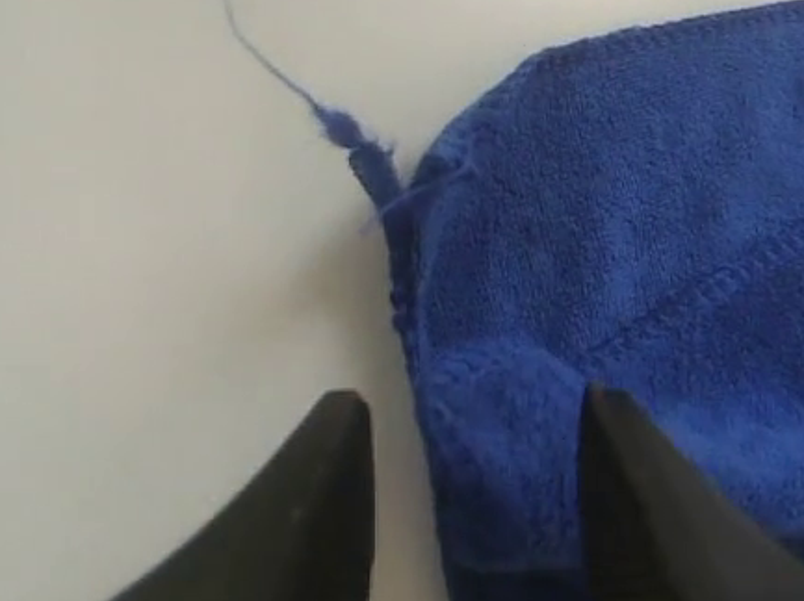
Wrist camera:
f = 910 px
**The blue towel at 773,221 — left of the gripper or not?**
no

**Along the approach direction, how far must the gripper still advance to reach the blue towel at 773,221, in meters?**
about 0.108 meters

